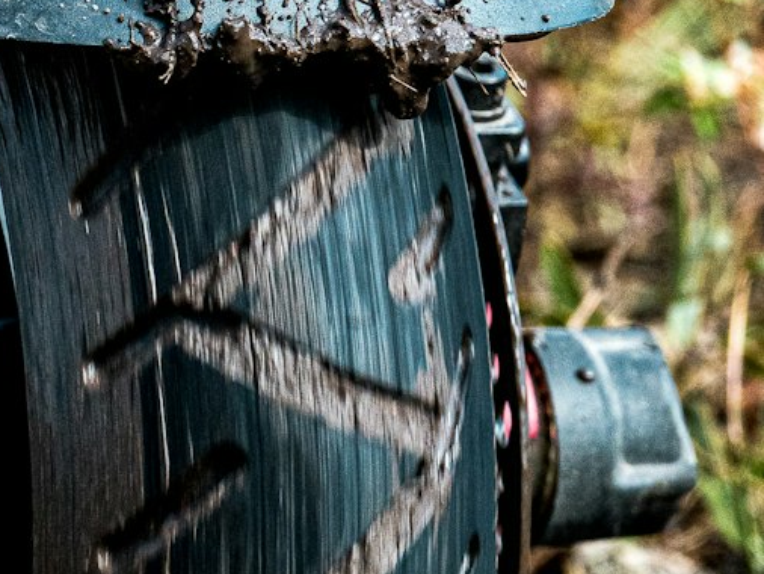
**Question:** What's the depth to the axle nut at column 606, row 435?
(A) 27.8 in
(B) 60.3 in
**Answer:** A

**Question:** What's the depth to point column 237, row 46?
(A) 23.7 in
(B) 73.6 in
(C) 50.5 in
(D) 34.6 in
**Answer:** A

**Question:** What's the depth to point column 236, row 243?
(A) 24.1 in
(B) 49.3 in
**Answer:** A

